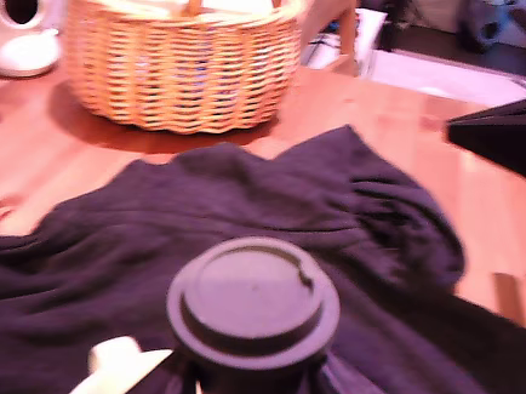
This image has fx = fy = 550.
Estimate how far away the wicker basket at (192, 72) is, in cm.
50.3
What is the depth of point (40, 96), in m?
0.563
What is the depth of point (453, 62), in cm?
291.5
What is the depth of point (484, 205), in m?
0.481
